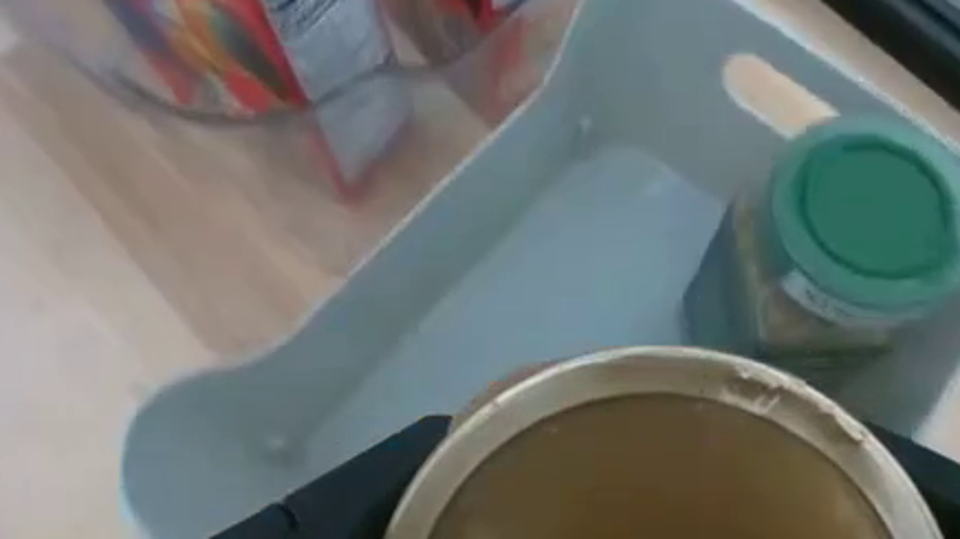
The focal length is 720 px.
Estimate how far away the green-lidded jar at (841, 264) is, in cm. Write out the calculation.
Real size ≈ 4.1 cm
Endpoints: (763, 189), (906, 327)
Size in the image = √((906 − 763)² + (327 − 189)²) = 199 px
Depth = focal length × real size ÷ size in the image = 720 × 4.1 ÷ 199 = 14.8 cm
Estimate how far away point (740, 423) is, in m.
0.07
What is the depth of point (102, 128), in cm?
26.0
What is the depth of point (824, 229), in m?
0.15
